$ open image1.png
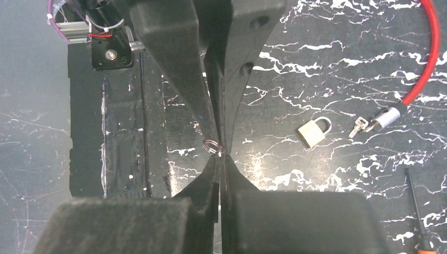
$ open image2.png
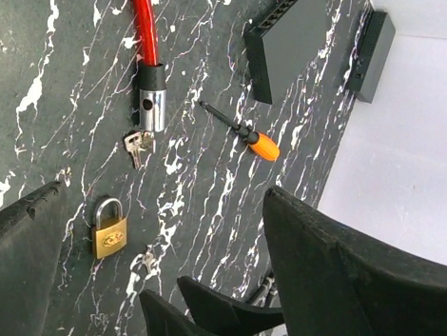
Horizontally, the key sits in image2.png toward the left.
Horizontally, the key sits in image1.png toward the right.
